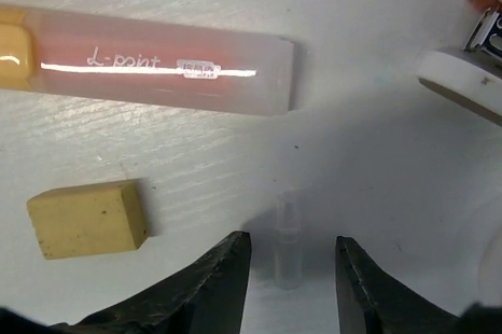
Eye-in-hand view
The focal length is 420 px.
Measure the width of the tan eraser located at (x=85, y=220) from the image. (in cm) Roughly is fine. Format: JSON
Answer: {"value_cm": 2}
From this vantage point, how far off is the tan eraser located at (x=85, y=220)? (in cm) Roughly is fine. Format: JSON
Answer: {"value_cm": 14}
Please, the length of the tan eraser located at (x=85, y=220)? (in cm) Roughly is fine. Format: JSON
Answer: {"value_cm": 3}
